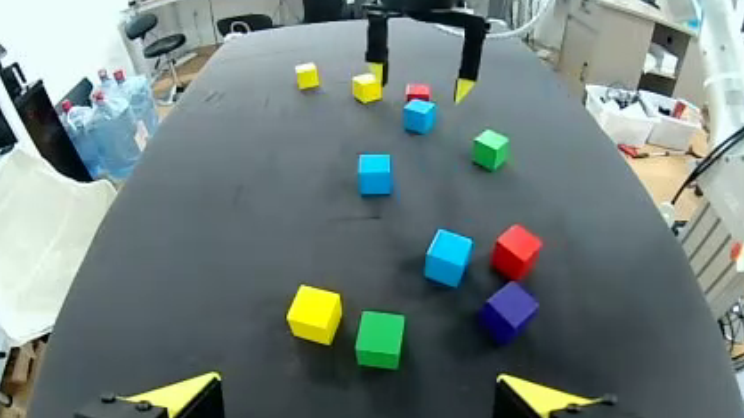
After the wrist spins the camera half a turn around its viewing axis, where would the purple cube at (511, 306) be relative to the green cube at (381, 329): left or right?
left
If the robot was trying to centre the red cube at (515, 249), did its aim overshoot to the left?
yes
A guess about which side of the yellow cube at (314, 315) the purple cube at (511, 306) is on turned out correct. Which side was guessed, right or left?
right
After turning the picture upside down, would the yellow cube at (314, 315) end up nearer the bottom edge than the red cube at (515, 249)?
no
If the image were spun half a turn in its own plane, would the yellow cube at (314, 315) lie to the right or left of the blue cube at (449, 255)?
right
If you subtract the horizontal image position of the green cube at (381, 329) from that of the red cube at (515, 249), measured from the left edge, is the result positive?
yes
